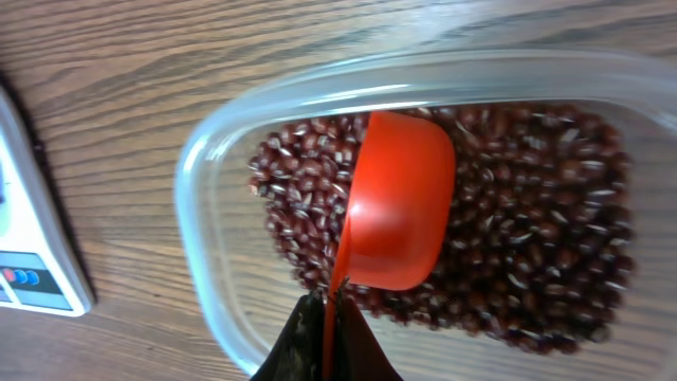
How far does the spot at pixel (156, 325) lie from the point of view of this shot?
Somewhere near 10.4 inches.

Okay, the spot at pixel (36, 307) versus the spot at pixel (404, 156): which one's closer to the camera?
That's the spot at pixel (404, 156).

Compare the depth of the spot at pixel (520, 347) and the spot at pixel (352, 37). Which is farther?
My answer is the spot at pixel (352, 37).

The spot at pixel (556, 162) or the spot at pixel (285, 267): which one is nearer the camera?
The closer one is the spot at pixel (556, 162).

